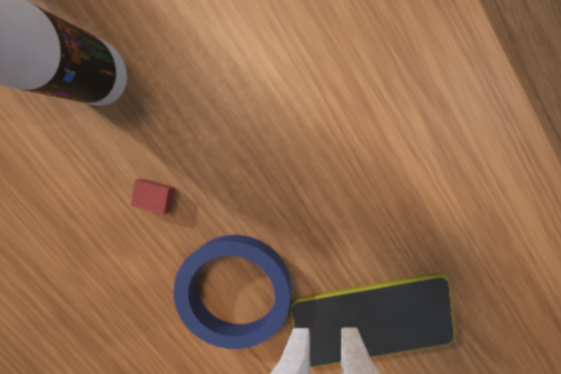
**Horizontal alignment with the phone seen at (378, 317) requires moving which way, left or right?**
Right, that's it.

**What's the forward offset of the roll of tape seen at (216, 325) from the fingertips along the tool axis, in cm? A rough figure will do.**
That'd be 20 cm.

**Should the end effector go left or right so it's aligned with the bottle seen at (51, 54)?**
Left, judging by the image.

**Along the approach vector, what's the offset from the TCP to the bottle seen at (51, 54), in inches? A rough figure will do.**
Roughly 5 in.

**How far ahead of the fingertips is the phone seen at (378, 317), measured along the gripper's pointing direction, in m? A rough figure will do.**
Around 0.20 m to go.

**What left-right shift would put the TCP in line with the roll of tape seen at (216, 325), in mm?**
Best guess: 100 mm left.

